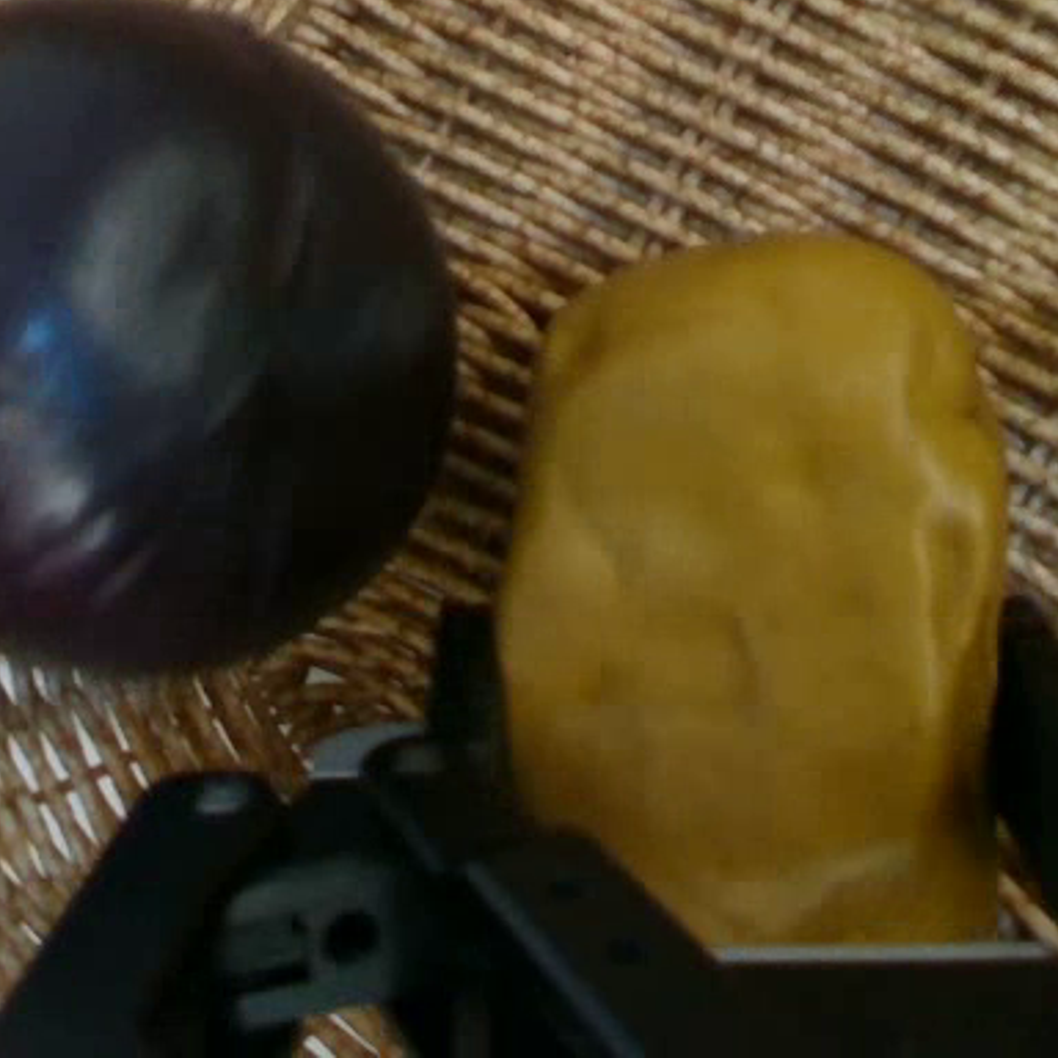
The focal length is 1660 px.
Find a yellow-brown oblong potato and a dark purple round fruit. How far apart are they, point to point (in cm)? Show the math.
Yellow-brown oblong potato: at (759, 577), depth ≈ 16.5 cm
Dark purple round fruit: at (108, 298), depth ≈ 16.8 cm
Offset across the image ≈ 7.1 cm
Depth offset = 16.8 − 16.5 = 0.3 cm
Total distance = √(offset across the image² + depth offset²) = √(7.1² + 0.3²) = 7.1 cm
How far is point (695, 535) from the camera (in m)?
0.168
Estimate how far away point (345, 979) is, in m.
0.131
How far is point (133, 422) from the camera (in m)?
0.170
